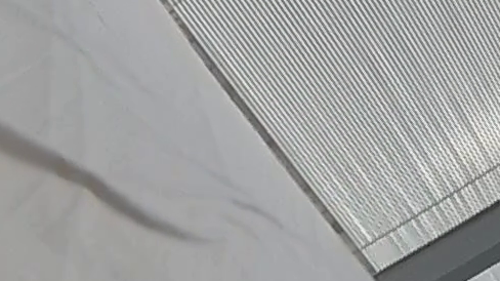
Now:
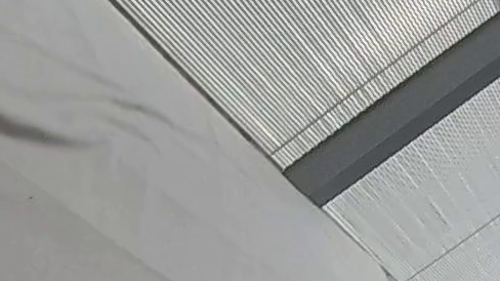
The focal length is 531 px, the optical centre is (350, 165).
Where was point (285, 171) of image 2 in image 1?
[377, 275]
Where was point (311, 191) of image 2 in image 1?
out of view
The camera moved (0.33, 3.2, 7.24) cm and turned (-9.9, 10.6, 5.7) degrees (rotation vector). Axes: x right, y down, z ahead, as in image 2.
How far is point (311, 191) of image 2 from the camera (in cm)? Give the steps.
In image 1: out of view, so can't triangulate
Depth ≈ 150.7 cm
